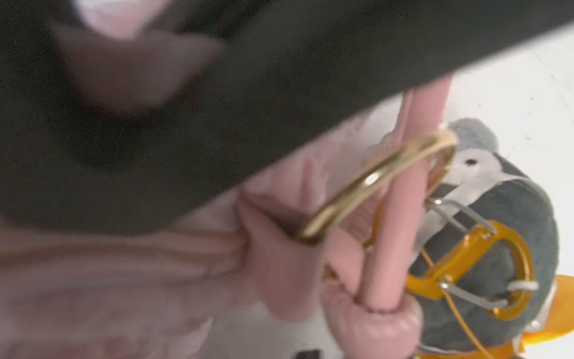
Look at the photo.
Along the camera's viewing axis, the spot at <539, 171> is 16 cm out.
The spot at <507, 134> lies at roughly 16 cm from the camera.
The camera sees the spot at <517, 140> at a depth of 16 cm.
The spot at <570, 97> lies at roughly 15 cm from the camera.
The spot at <567, 179> lies at roughly 15 cm from the camera.
The spot at <546, 46> is at a depth of 16 cm.
